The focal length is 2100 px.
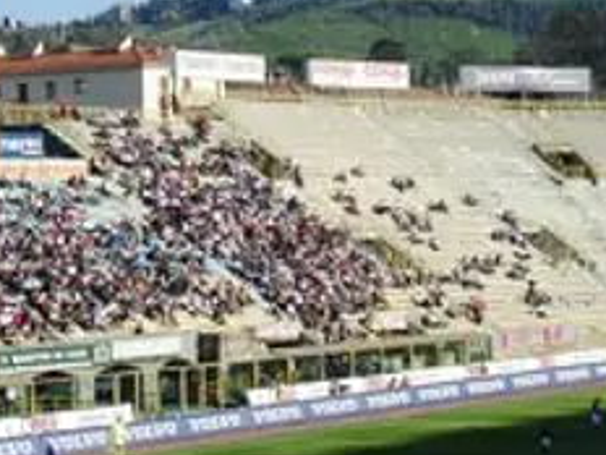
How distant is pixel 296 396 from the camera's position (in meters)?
66.8

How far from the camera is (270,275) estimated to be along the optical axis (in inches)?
3061

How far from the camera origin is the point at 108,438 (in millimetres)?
57264

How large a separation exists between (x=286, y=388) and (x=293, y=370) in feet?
12.1

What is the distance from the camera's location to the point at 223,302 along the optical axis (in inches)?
2886

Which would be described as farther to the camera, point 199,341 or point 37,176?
point 37,176

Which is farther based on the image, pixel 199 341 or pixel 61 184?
pixel 61 184

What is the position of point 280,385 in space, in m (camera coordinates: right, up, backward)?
(-0.72, -5.17, -68.81)

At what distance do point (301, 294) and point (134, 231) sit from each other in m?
6.53

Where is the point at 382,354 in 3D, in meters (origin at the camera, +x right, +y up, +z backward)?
(2.83, -4.50, -74.60)

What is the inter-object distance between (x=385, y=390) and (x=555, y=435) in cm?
1092

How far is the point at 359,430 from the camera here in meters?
62.2

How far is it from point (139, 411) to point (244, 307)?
10.7 metres

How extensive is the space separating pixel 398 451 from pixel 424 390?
14069 mm

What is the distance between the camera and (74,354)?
62062 millimetres

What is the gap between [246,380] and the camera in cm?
6866

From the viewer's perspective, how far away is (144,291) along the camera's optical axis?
235ft

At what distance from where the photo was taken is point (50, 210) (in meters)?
75.9

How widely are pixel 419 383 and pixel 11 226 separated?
15.1 m

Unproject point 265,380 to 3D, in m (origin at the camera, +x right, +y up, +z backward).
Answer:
(-1.25, -5.05, -69.52)
